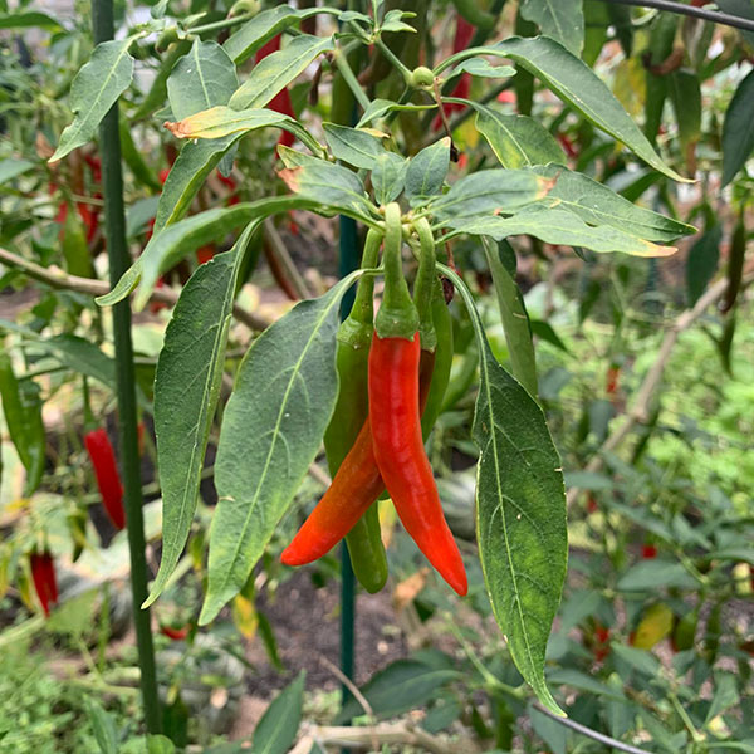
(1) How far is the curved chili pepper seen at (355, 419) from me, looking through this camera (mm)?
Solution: 296
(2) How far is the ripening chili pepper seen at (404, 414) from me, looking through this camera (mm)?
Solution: 269
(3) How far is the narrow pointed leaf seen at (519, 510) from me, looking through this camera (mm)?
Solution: 265
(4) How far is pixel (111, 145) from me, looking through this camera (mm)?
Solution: 354
